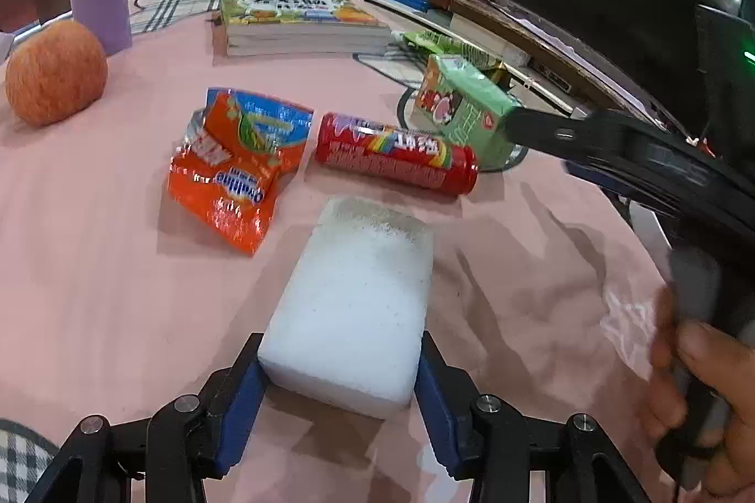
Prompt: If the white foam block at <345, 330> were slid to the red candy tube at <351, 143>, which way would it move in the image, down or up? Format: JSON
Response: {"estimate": "up"}

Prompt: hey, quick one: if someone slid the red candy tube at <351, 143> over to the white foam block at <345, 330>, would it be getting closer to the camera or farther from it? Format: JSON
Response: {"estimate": "closer"}

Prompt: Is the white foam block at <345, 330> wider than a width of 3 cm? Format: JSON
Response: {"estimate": true}

